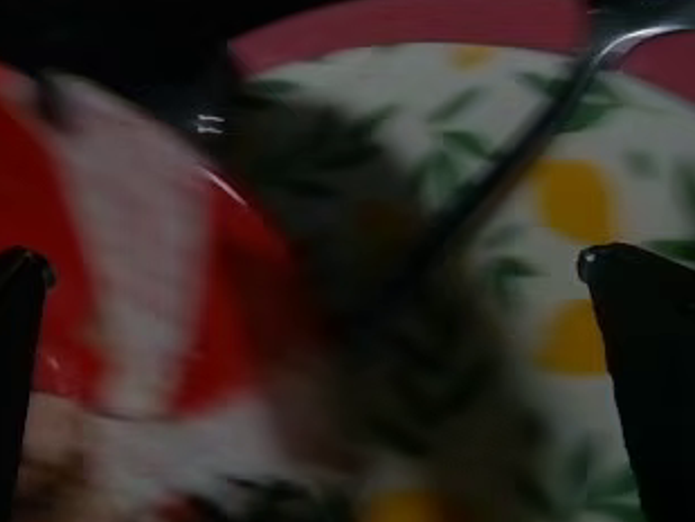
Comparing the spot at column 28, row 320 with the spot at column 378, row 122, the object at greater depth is the spot at column 378, row 122.
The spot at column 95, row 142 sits 154 mm from the camera.
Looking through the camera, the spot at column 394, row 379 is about 162 mm away.
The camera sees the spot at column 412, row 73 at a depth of 180 mm.
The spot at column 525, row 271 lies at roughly 160 mm from the camera.
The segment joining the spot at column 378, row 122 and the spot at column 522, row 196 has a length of 33 mm.
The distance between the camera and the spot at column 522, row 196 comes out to 163 mm.
